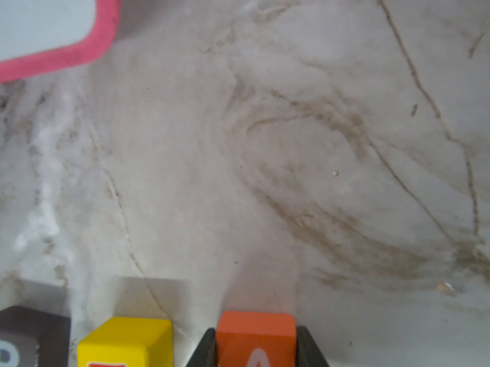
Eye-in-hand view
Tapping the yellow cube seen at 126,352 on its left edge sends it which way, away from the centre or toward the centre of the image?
Toward the centre

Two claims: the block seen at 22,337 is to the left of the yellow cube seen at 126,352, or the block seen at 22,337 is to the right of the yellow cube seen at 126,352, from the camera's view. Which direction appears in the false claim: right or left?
Right

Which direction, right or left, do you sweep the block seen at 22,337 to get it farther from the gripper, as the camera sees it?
Left

